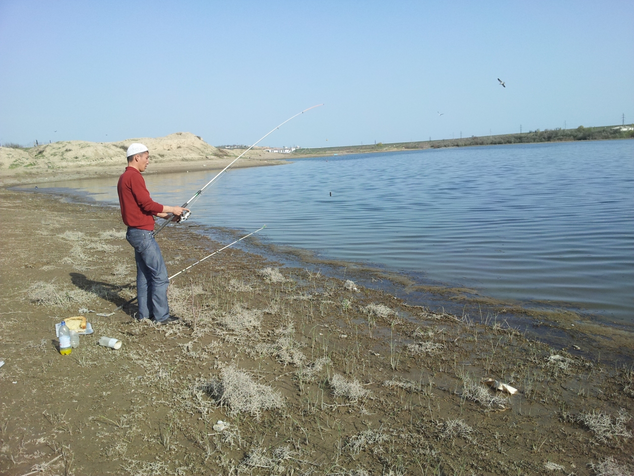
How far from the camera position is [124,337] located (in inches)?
209

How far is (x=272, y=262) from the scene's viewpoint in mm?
9617

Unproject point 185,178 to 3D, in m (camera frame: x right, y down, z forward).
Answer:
(-9.94, -4.49, 34.31)

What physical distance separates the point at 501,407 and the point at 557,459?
2.20ft

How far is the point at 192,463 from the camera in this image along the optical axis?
3250 millimetres

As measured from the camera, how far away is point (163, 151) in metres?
52.7

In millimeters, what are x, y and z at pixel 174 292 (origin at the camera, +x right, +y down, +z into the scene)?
(-2152, 824, 6812)

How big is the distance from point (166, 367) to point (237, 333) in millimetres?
1044

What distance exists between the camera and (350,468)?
10.6 feet

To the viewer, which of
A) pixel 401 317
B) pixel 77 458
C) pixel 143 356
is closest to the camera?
pixel 77 458

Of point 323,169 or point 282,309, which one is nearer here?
point 282,309

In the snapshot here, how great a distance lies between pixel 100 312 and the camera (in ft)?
20.1

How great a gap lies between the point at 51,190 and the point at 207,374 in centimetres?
2831

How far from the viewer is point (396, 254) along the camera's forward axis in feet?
33.2

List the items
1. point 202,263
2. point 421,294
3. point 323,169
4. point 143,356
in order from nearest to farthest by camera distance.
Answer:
point 143,356, point 421,294, point 202,263, point 323,169

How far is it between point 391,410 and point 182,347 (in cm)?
243

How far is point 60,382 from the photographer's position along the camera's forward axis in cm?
426

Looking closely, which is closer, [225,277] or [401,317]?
[401,317]

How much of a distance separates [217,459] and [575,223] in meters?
12.5

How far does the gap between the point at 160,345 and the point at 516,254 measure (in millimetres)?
7648

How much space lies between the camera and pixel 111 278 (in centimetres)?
768

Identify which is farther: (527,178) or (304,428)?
(527,178)

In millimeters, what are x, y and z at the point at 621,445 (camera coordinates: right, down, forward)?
(2365, 1607, 3516)
